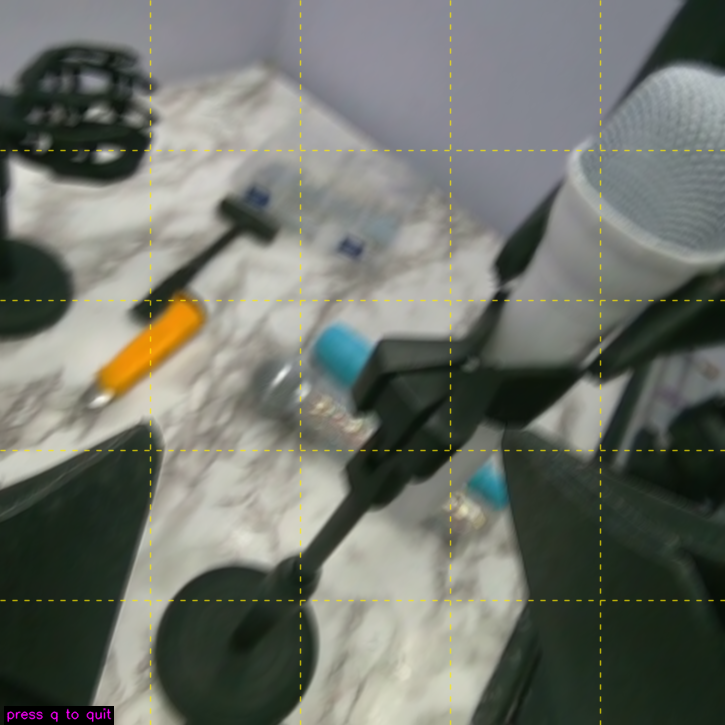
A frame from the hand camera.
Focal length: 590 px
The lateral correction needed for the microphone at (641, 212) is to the right.
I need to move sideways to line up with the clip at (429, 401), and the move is 2.7cm right.
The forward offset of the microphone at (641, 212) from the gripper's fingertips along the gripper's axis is 4.2cm.
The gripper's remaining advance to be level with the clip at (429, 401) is 2.1cm.
